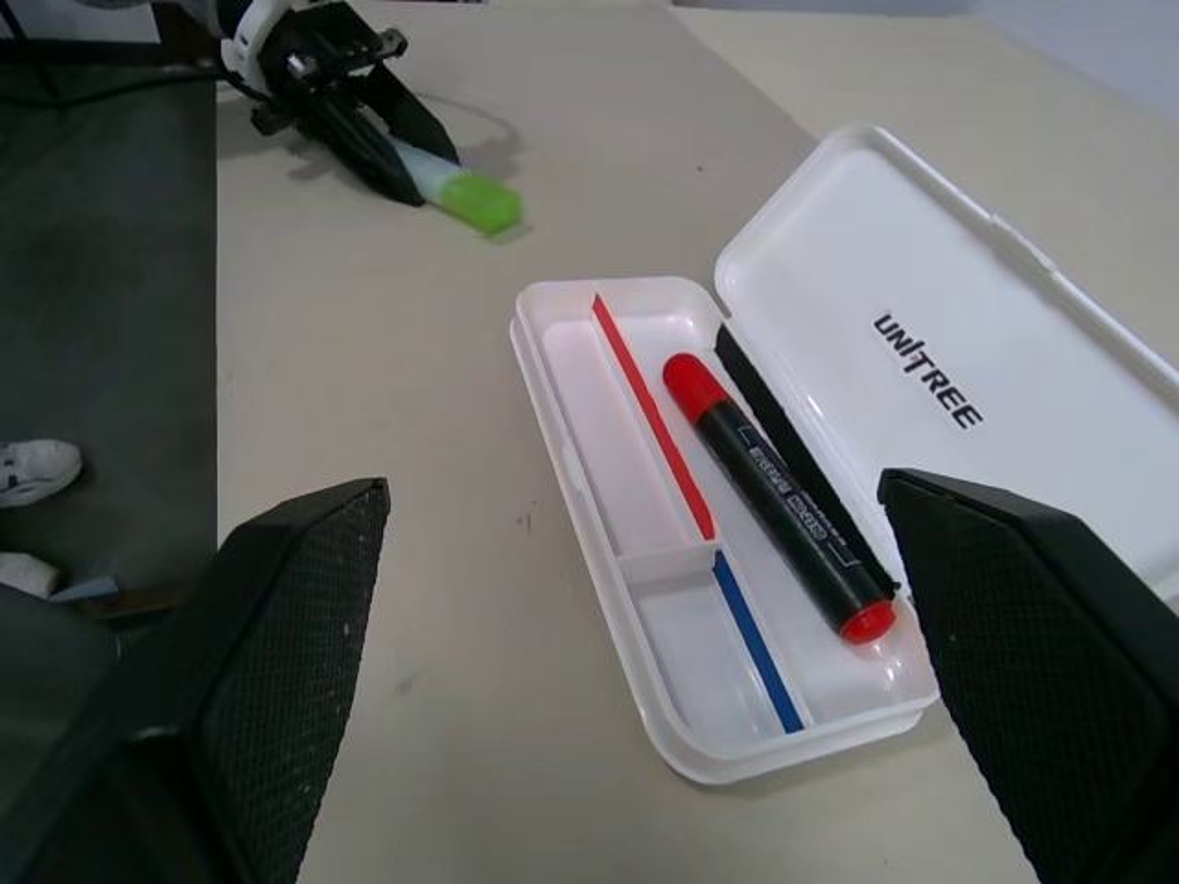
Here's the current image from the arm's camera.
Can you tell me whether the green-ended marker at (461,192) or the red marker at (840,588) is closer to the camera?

The red marker is nearer the lens.

